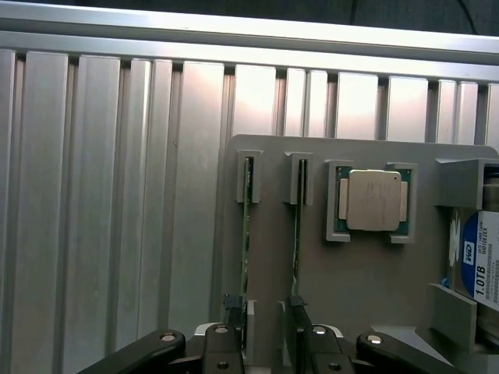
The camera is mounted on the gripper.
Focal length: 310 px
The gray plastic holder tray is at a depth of 23.1 cm.
